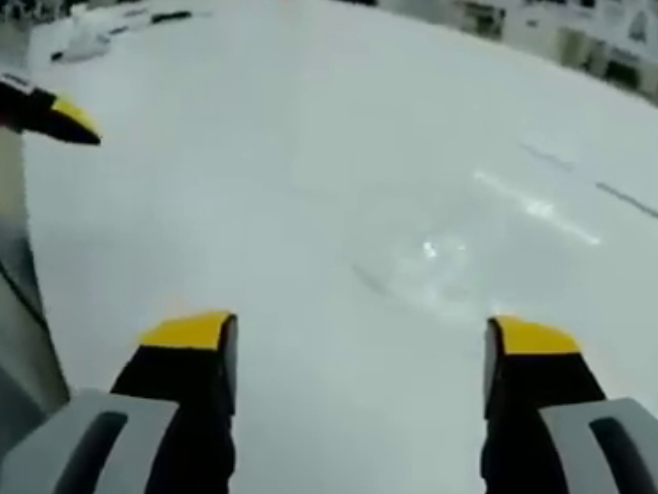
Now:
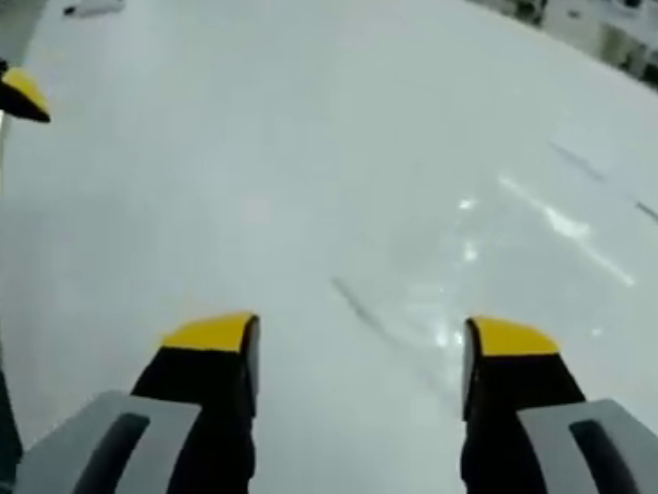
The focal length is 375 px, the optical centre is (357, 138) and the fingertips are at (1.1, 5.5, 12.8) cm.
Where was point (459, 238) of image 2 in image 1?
[443, 232]
